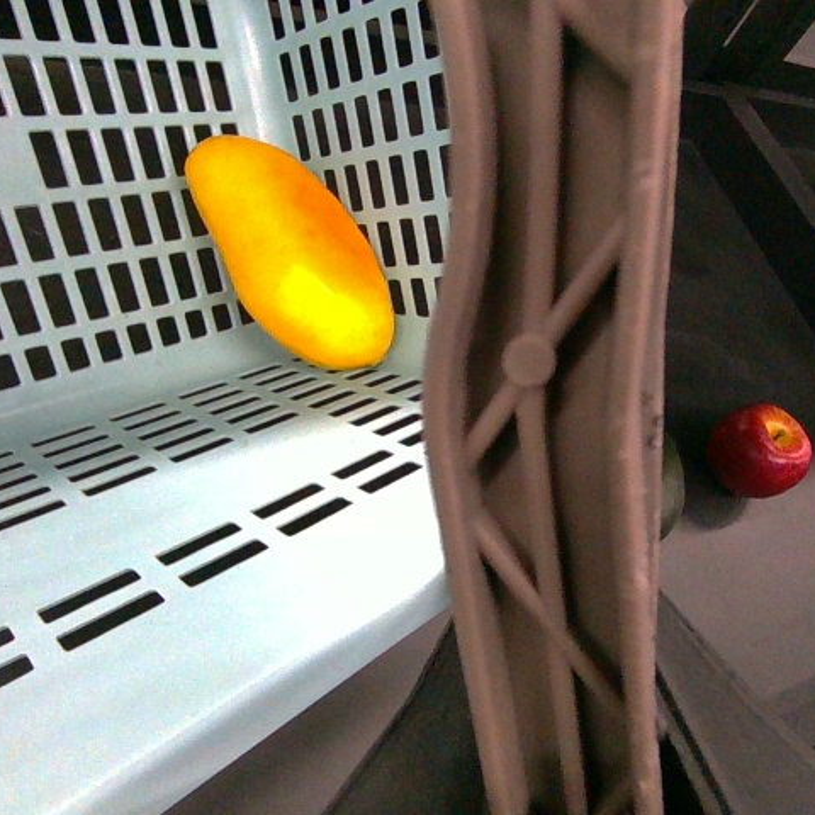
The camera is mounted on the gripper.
The red apple at (x=761, y=449) — how wide is it in reality? I need it in metres. No need to be exact. Tell me briefly.
Answer:
The red apple at (x=761, y=449) measures 0.08m across.
Distance of the bright yellow mango at (x=308, y=279) relative to the red apple at (x=761, y=449)? I need it in metres. No need to be exact. Tell me briefly.
Answer:
Between the red apple at (x=761, y=449) and the bright yellow mango at (x=308, y=279), the distance is 0.41m.
Give me the depth of the red apple at (x=761, y=449). I need it in metres. No need to be exact. Tell me briefly.
Answer:
Seen from the camera, the red apple at (x=761, y=449) lies at a depth of 0.55m.
